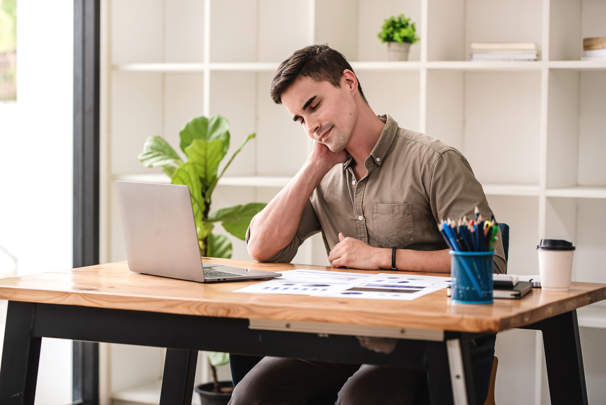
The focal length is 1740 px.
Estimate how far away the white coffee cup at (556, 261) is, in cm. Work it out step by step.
Endpoints: (556, 239), (556, 291)
Physical span ≈ 14.4 cm
Span in pixels = 291 − 239 = 52 px
Distance from the camera = focal length × physical span / span in pixels = 1740 × 14.4 / 52 = 481.8 cm
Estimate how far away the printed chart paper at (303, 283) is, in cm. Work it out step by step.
Endpoints: (235, 291), (372, 274)
Physical span ≈ 39.0 cm
Span in pixels = √((372 − 235)² + (291 − 274)²) = 138 px
Distance from the camera = focal length × physical span / span in pixels = 1740 × 39.0 / 138 = 491.7 cm
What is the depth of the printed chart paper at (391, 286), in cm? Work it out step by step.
Endpoints: (332, 295), (451, 278)
Physical span ≈ 33.4 cm
Span in pixels = √((451 − 332)² + (295 − 278)²) = 120 px
Distance from the camera = focal length × physical span / span in pixels = 1740 × 33.4 / 120 = 484.3 cm
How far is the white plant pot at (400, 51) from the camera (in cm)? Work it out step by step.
Endpoints: (386, 44), (410, 44)
Physical span ≈ 8.8 cm
Span in pixels = 410 − 386 = 24 px
Distance from the camera = focal length × physical span / span in pixels = 1740 × 8.8 / 24 = 638.0 cm
